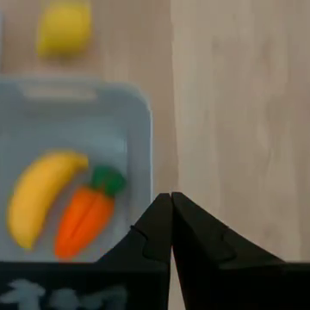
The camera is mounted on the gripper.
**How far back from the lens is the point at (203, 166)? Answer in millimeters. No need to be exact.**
Around 314 mm.

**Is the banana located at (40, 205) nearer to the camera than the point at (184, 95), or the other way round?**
That's the banana located at (40, 205).

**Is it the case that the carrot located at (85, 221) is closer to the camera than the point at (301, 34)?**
yes

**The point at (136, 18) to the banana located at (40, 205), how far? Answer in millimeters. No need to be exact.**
They're about 222 mm apart.

